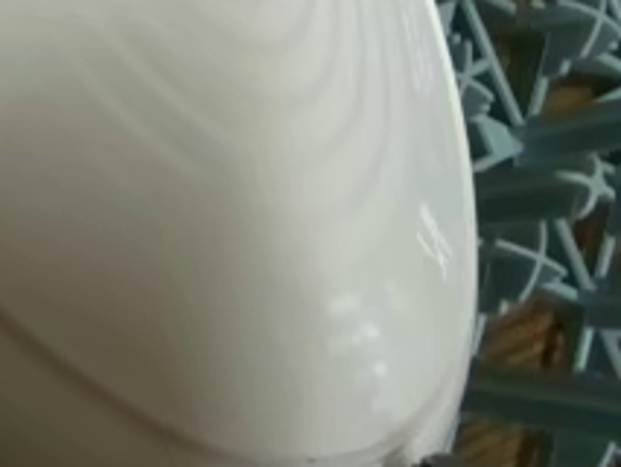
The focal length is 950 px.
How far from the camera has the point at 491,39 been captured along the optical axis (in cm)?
29.5

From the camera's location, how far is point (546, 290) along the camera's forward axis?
295 millimetres

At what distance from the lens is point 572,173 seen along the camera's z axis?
11.12 inches

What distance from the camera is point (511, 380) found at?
0.260m

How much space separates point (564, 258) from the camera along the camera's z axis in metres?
0.298

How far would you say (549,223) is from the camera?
0.279 metres

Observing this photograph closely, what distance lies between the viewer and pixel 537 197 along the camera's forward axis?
27.7 cm

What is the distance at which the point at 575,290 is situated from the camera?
0.298 meters
